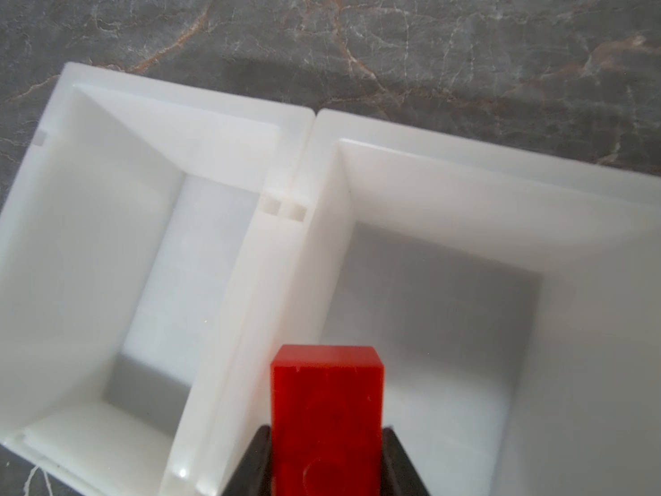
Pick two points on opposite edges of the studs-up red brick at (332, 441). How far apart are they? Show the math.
True size ~ 2.8 cm
Edge pixels: (272, 441), (381, 441)
Size in the image = 381 - 272 = 109 px
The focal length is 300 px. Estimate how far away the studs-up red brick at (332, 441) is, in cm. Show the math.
Distance = focal length * true size / size in the image = 300 * 2.8 / 109 = 7.7 cm
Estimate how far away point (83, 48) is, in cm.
24.4
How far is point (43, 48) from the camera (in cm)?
25.4
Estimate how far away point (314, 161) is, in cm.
10.1
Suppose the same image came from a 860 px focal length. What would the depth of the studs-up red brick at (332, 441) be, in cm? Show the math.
Distance = focal length * true size / size in the image = 860 * 2.8 / 109 = 22.1 cm
